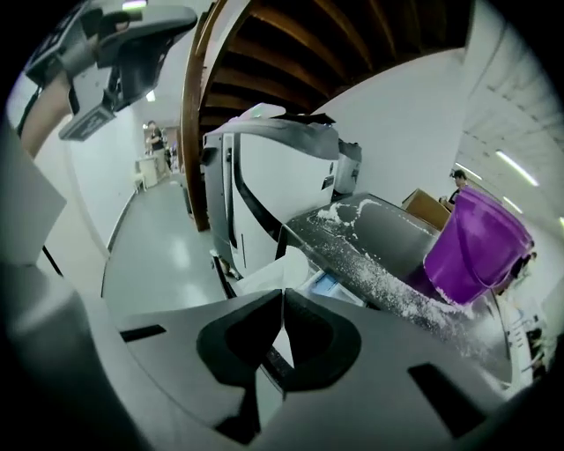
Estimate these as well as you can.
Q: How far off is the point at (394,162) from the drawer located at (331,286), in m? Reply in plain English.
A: I get 1.457m.
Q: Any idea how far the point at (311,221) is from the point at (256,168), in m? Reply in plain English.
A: Roughly 0.304m.
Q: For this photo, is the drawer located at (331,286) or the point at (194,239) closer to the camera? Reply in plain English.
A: The drawer located at (331,286), it seems.
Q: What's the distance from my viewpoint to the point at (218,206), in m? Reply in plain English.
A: About 0.661m.
